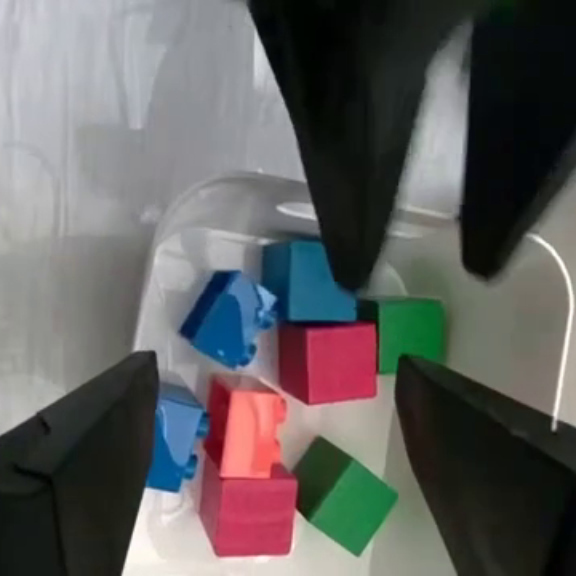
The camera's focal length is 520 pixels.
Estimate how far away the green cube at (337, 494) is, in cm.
20.9
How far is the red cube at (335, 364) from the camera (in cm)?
21.4
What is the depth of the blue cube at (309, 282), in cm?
20.1
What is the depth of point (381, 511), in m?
0.210
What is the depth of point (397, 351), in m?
0.210
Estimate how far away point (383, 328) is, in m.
0.208
